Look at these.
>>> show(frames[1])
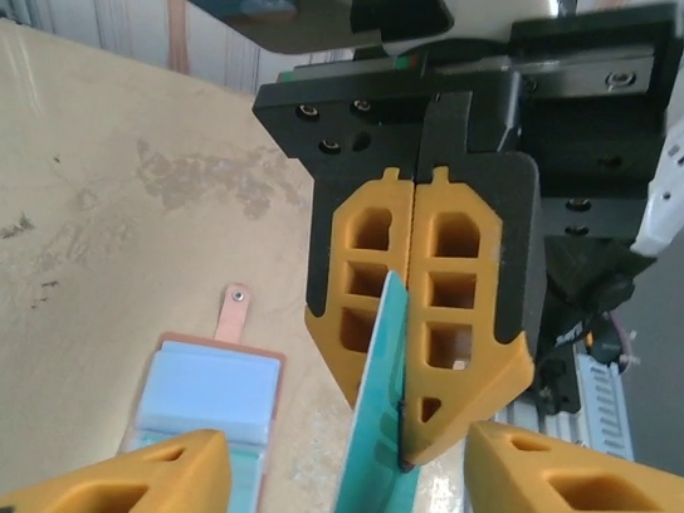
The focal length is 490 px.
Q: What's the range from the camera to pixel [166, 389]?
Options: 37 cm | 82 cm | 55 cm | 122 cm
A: 37 cm
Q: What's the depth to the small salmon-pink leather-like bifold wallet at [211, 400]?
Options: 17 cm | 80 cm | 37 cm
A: 37 cm
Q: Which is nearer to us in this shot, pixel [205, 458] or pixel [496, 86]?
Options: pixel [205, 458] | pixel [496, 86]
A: pixel [205, 458]
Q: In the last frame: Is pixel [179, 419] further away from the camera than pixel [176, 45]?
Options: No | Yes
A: No
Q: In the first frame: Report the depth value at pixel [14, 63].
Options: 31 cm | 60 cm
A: 60 cm
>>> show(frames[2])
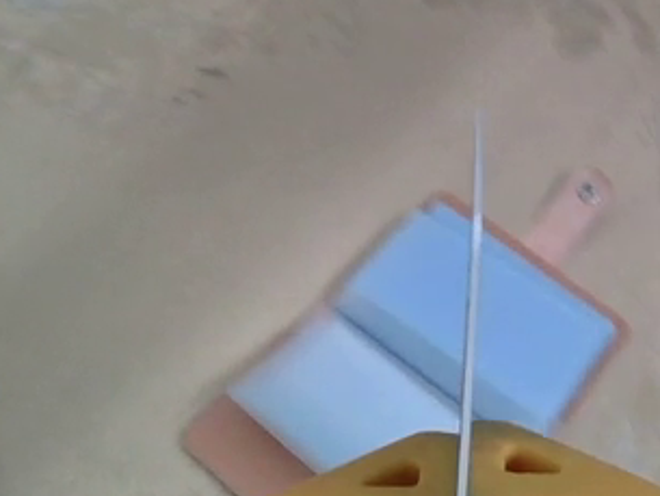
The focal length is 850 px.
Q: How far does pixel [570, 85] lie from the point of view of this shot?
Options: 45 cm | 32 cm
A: 45 cm
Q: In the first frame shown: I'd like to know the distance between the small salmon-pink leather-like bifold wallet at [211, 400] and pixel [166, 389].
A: 4 cm
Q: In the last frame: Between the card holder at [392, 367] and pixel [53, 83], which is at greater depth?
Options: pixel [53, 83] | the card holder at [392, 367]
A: pixel [53, 83]
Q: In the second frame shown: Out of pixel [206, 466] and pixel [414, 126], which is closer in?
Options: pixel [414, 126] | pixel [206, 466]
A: pixel [206, 466]
